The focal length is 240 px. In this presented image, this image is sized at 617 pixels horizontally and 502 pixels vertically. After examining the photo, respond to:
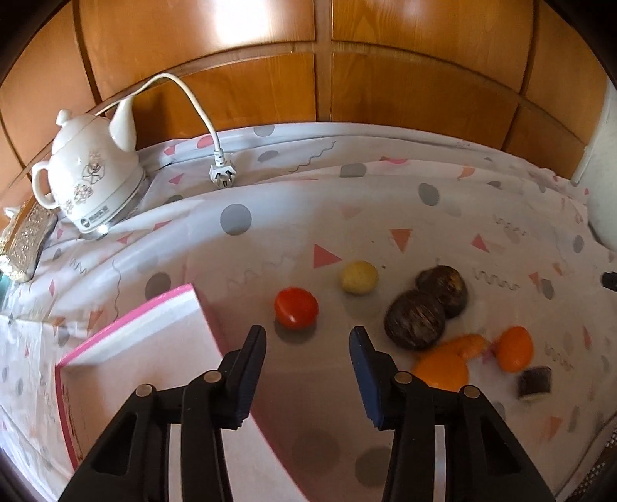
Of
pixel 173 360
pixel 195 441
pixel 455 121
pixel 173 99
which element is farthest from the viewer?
pixel 455 121

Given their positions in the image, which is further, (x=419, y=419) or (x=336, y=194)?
(x=336, y=194)

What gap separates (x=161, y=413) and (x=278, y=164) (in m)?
0.29

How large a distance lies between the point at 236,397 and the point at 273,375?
0.09 meters

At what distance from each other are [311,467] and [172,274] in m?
0.20

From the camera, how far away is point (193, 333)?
0.527 ft

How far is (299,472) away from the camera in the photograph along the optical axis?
10.8cm

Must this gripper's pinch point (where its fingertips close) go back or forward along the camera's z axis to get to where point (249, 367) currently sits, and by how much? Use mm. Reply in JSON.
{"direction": "back", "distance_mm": 53}

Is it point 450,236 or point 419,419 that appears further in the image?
point 450,236

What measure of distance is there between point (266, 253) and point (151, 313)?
0.360ft

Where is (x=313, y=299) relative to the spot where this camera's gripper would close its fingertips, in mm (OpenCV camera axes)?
(5, -15, 29)

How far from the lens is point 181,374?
143 millimetres

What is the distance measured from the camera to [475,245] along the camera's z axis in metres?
0.21

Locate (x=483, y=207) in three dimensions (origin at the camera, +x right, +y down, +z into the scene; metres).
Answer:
(0.236, -0.082, 0.244)

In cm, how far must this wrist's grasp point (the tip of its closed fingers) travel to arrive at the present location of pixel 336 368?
4.2

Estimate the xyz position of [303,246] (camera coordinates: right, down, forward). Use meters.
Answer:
(-0.003, -0.020, 0.209)

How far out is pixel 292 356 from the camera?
155 mm

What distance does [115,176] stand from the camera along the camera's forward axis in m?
0.22

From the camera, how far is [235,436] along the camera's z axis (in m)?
0.12

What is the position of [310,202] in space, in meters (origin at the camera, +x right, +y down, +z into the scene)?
(0.004, -0.066, 0.228)

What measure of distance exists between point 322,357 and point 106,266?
24.3 cm

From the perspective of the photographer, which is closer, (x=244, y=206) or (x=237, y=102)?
(x=244, y=206)

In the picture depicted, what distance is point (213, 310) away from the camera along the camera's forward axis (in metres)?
0.17

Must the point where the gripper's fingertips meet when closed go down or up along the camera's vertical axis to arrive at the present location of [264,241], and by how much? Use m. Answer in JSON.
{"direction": "up", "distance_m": 0.060}

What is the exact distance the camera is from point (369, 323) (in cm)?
16.9

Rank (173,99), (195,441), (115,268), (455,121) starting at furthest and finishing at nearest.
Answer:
(455,121) > (173,99) > (115,268) > (195,441)

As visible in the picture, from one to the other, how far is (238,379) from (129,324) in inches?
5.43
